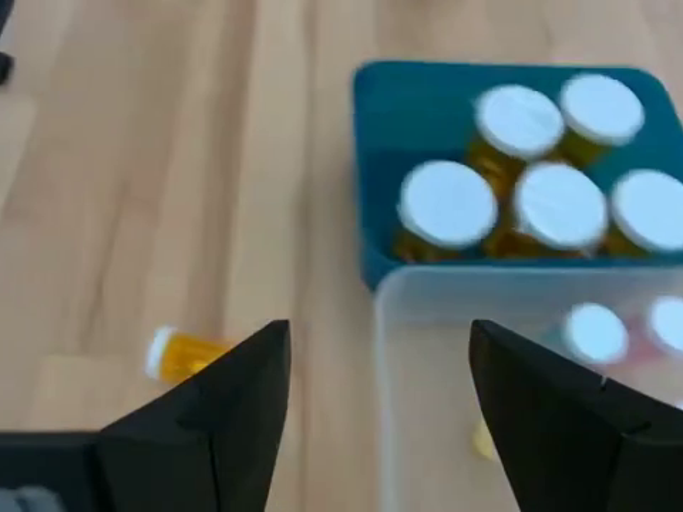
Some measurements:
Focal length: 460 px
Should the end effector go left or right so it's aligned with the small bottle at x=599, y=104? Right, that's it.
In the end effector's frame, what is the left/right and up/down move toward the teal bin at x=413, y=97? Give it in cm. The in-plane displacement from the gripper axis to the teal bin at x=413, y=97 amounts to 3.6 cm right and 4.9 cm up.
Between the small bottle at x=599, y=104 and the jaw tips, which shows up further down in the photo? In the photo, the jaw tips appear further down.
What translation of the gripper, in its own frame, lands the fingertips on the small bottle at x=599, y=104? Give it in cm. The gripper should go 13.5 cm right, 4.6 cm up and 17.0 cm forward.
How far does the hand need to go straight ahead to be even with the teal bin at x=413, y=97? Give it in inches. Approximately 7.7 in.
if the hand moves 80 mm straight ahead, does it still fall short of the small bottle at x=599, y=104 Yes
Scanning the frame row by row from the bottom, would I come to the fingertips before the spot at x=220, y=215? Yes.
